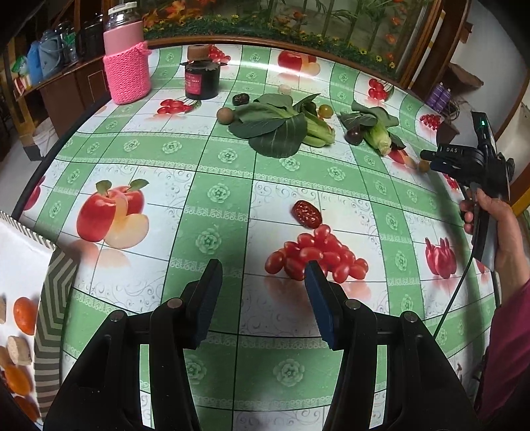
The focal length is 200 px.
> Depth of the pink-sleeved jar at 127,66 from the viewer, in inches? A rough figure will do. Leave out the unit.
8
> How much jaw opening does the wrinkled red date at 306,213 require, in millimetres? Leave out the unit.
20
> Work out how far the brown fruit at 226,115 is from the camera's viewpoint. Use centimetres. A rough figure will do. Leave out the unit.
23
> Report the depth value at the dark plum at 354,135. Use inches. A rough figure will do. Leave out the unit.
10
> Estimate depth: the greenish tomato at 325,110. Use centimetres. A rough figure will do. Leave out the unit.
29
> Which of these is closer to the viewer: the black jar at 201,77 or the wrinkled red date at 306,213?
wrinkled red date
